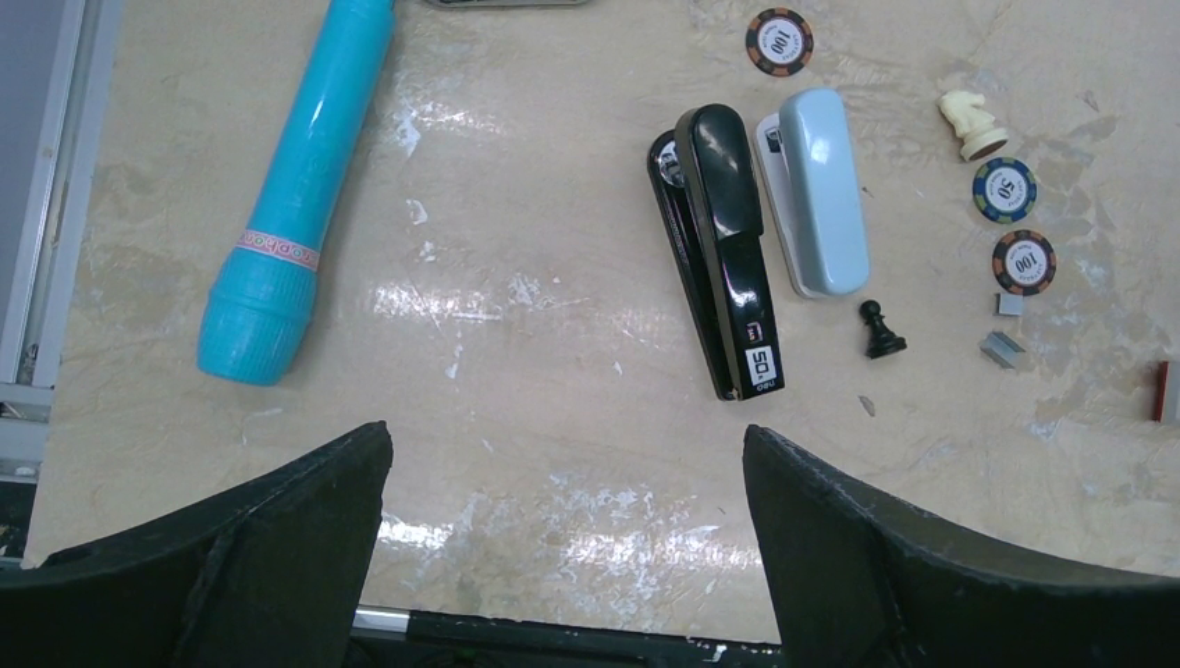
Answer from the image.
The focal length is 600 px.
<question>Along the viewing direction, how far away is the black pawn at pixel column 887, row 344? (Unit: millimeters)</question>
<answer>About 331 mm</answer>
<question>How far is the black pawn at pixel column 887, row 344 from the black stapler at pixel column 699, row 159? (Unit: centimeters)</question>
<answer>About 15.5 cm</answer>
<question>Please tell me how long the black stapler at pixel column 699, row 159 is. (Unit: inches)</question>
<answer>About 5.5 in</answer>
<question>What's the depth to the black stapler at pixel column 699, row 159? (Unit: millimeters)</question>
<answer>About 270 mm</answer>
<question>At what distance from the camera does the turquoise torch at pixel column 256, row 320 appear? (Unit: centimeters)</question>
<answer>About 27.3 cm</answer>
